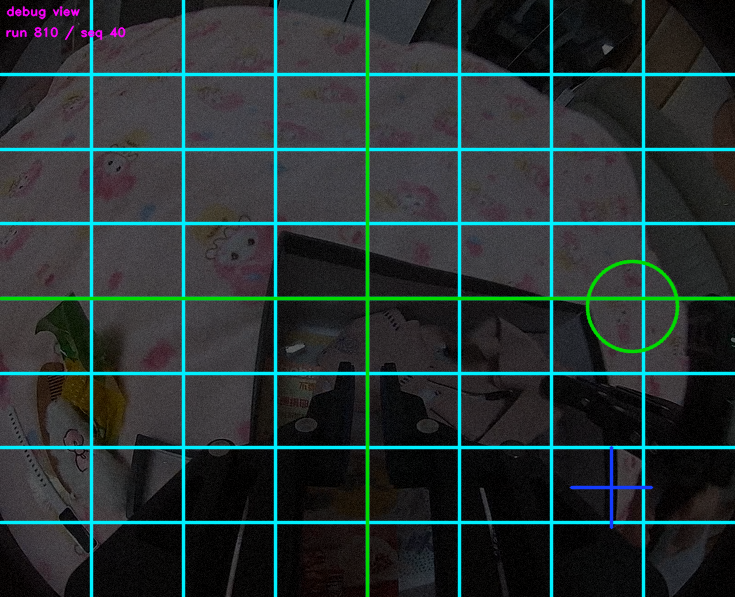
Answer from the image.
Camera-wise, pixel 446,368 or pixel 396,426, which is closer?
pixel 396,426
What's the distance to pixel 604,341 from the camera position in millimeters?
about 319 mm
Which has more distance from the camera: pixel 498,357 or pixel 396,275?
pixel 498,357
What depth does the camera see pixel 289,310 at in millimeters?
about 199 mm
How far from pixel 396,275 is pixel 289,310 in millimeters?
about 81 mm
